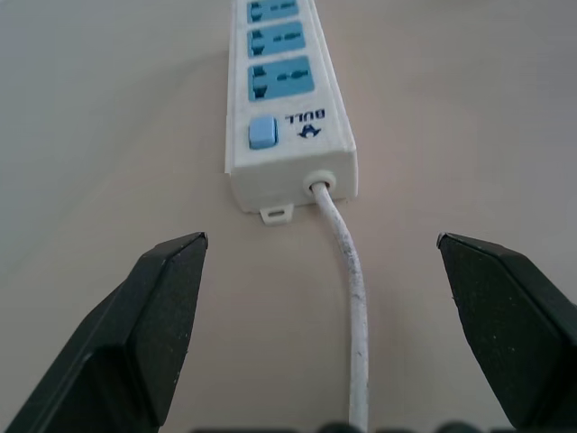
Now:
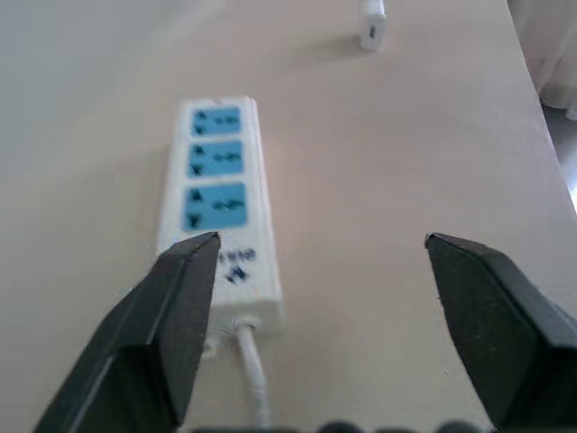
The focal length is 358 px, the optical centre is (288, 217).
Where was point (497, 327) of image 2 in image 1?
on the gripper
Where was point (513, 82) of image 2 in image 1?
out of view
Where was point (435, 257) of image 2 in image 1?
on the gripper
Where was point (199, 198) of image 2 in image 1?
moved
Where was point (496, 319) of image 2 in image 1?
on the gripper
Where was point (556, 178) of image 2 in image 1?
out of view
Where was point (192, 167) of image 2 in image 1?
moved
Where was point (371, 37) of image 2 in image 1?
out of view
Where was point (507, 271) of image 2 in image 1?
on the gripper
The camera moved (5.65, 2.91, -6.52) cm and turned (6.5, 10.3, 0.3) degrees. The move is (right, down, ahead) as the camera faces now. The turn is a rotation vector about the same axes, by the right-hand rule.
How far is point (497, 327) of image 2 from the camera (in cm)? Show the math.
In image 1: it moves with the camera, so can't triangulate
Estimated depth: about 6.8 cm
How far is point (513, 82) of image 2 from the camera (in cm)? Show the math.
In image 1: out of view, so can't triangulate
Estimated depth: about 33.8 cm
